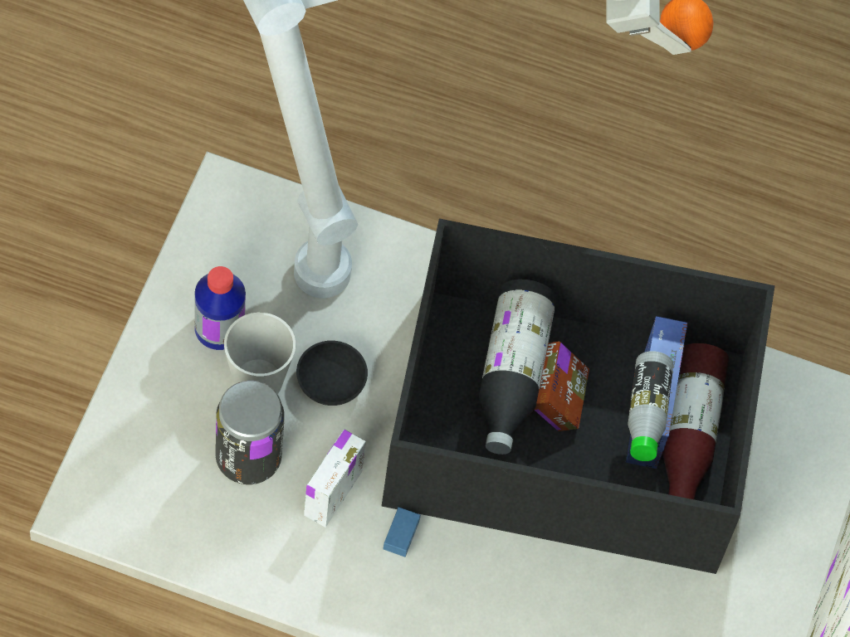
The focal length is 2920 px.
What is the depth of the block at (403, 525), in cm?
351.7
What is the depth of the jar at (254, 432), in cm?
335.6
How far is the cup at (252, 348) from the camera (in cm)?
350.4
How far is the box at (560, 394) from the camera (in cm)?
351.9
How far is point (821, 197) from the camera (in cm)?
449.1
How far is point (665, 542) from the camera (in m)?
3.363
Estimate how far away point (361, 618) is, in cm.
335.7
